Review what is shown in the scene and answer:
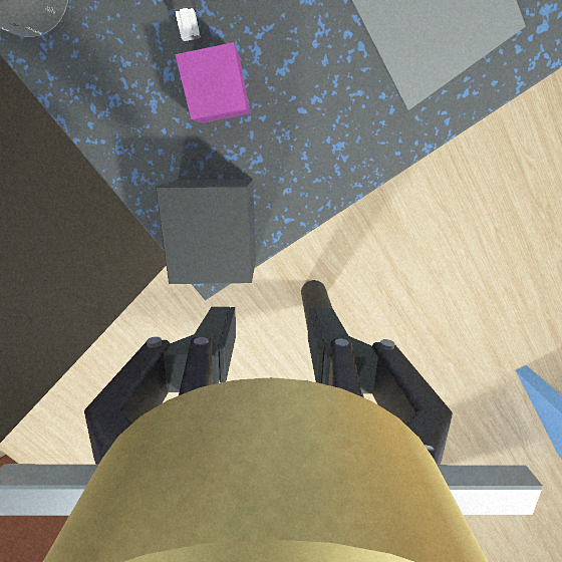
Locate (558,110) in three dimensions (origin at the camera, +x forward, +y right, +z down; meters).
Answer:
(1.026, 0.829, -0.508)

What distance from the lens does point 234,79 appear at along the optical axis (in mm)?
213

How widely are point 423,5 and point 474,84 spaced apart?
0.064m

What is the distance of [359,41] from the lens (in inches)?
9.35

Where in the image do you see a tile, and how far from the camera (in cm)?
(435,38), 23.6 cm

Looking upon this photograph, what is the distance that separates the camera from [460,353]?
4.366ft

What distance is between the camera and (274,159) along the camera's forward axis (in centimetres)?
26.4

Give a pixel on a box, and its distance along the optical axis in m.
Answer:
(208, 230), 0.230 m

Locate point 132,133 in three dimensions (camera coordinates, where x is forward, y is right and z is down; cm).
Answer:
(25.7, -11.1, -11.0)

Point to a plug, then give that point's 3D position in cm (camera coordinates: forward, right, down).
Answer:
(186, 18), at (22.1, -6.1, -16.9)

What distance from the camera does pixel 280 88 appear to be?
247 millimetres

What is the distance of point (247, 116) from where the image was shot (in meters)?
0.254

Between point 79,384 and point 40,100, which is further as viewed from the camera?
point 79,384

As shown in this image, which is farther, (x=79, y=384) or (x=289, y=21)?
(x=79, y=384)

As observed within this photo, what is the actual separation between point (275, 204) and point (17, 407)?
0.402 meters

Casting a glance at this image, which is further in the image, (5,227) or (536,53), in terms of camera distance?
(5,227)

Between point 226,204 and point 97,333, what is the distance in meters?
0.482

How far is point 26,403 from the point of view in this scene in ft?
1.392

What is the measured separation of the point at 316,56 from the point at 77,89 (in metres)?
0.172

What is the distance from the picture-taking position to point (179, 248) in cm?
23.4

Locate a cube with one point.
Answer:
(213,83)
